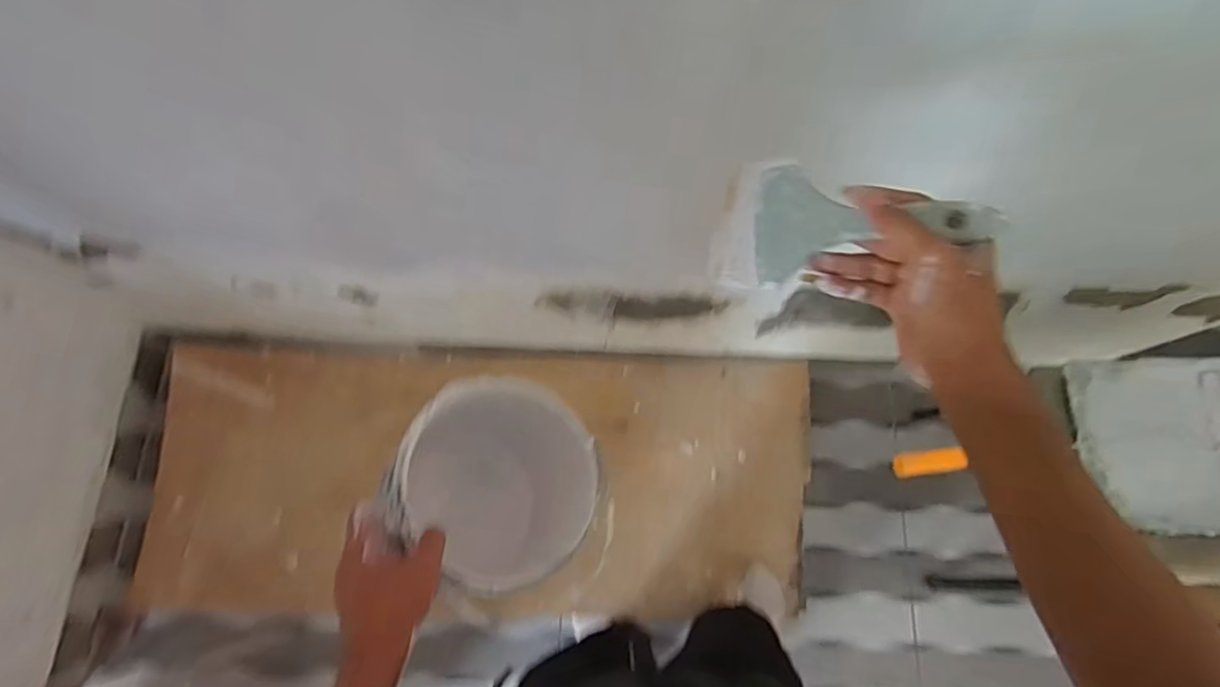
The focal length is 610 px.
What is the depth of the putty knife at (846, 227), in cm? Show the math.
Opposite edges: (752, 224), (1002, 224)
True span across the view ≈ 16.7 cm
Span in pixels = 1002 − 752 = 250 px
Distance = focal length × true span ÷ span in pixels = 610 × 16.7 ÷ 250 = 40.7 cm
